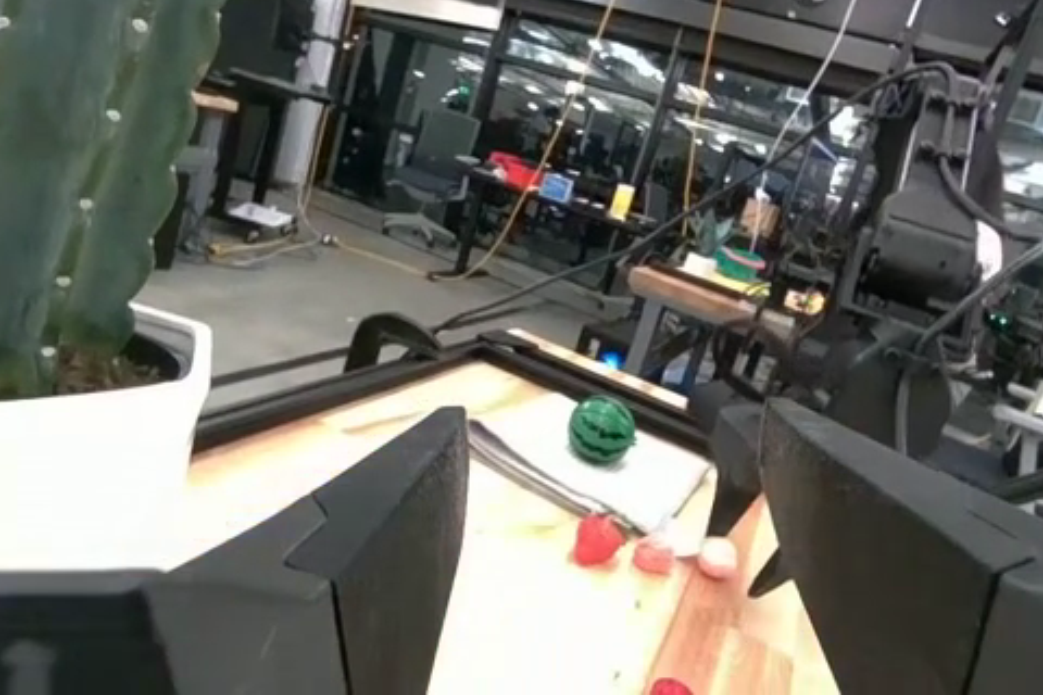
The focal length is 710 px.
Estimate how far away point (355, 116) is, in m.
5.104
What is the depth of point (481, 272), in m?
4.642
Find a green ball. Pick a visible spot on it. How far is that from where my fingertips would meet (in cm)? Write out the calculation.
Where the fingertips would meet: pixel (611, 434), depth ≈ 11.0 cm
Green ball: pixel (605, 422), depth ≈ 62.7 cm
Forward = object depth − fingertip depth = 62.7 − 11.0 = 51.7 cm
Right of the fingertips ≈ 4.2 cm
Down from the fingertips ≈ 8.0 cm
Straight-line distance = √(forward² + right² + down²) = √(51.7² + 4.2² + 8.0²) = 52.5 cm
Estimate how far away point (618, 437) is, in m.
0.625
